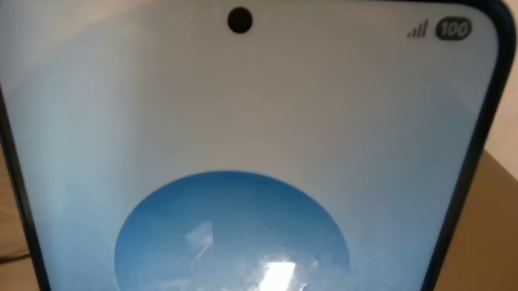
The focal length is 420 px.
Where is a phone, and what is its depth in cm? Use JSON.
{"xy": [244, 116], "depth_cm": 6.4}
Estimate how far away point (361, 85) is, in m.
0.062
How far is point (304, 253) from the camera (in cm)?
7.5
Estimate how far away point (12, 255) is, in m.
0.383
